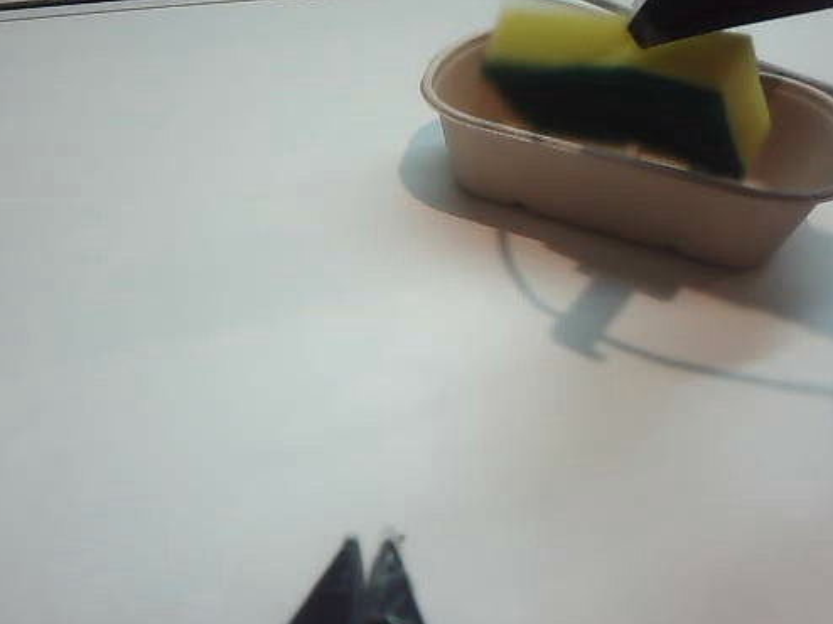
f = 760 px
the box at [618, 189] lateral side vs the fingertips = right
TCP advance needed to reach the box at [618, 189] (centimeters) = 22.7
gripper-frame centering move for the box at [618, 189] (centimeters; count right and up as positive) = (7.8, -4.6)
